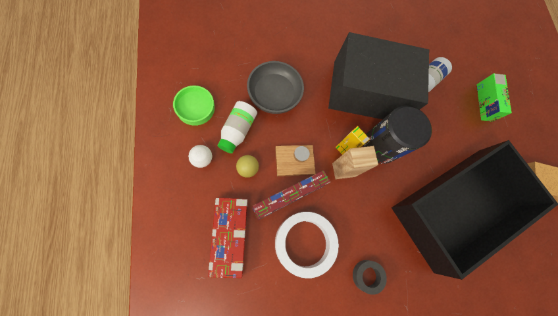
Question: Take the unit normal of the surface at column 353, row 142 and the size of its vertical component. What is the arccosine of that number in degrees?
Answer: 90

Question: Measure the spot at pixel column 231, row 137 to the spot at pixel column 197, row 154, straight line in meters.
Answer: 0.064

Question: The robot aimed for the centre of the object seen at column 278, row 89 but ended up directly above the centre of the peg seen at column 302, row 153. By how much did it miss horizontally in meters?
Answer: 0.140

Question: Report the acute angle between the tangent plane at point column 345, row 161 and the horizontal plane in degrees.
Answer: 90

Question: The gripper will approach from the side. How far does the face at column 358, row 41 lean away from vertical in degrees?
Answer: 90

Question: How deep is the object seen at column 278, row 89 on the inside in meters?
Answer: 0.022

